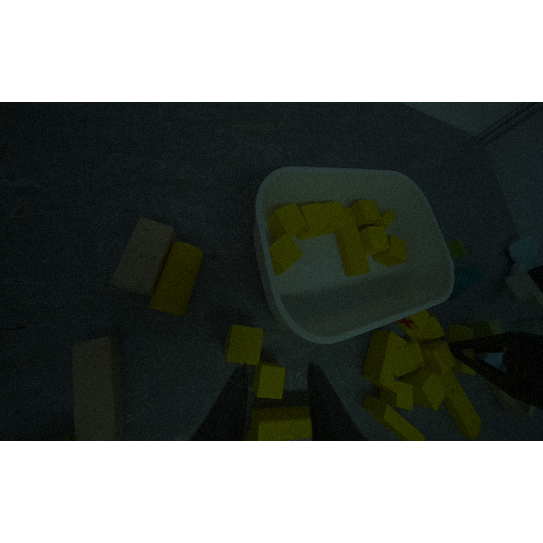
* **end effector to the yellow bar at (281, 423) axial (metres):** 0.03
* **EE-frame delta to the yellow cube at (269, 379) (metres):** left: 0.00; down: 0.08; forward: 0.05
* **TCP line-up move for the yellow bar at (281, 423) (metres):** right: 0.01; down: 0.10
